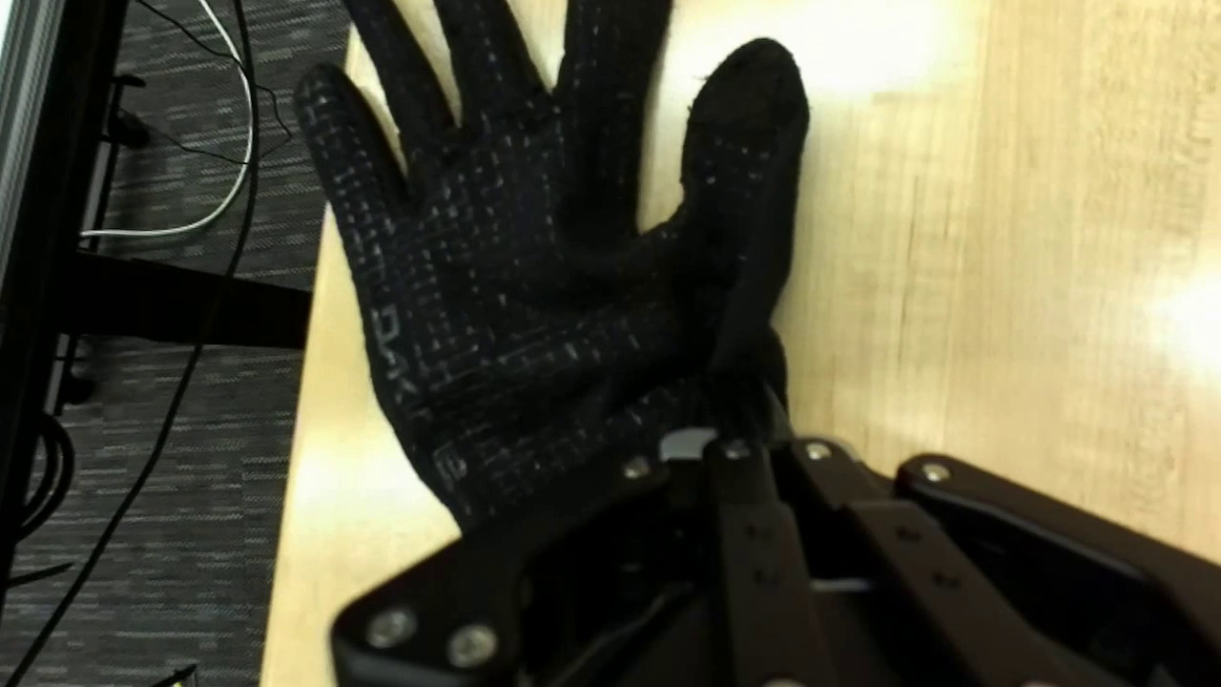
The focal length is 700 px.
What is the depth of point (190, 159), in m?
1.34
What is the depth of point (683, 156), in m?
0.19
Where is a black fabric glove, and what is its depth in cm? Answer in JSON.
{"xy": [553, 318], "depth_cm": 18.6}
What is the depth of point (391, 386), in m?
0.19
